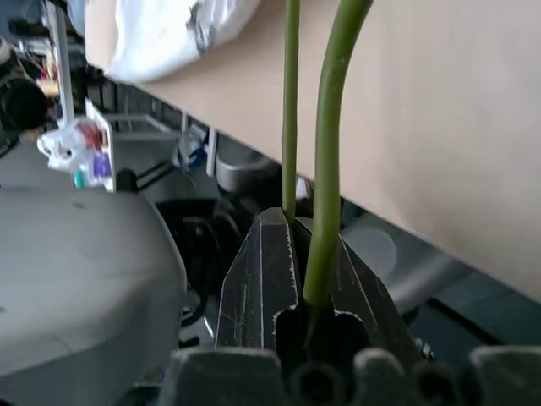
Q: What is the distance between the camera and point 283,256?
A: Looking through the camera, point 283,256 is about 68 millimeters away.
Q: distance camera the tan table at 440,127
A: The tan table at 440,127 is at a depth of 98 millimeters.
